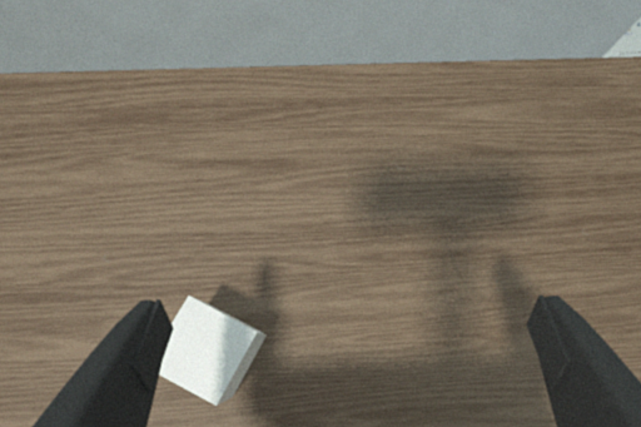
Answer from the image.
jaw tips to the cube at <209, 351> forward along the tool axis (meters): 0.02
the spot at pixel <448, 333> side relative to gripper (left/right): right
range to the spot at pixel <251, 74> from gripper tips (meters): 0.17
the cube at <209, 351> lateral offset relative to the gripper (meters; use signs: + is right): -0.06
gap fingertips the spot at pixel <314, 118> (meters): 0.14
